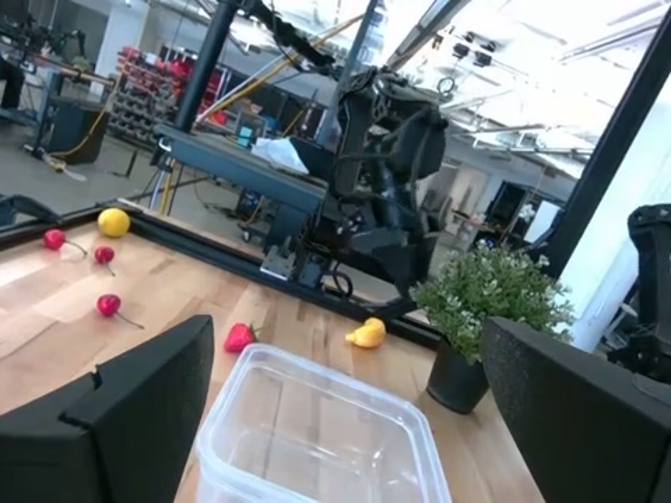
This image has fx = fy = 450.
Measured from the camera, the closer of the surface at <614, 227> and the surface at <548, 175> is the surface at <614, 227>.
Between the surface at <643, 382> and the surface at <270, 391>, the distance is 34.6 cm.
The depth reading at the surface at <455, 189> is 465.3 cm.
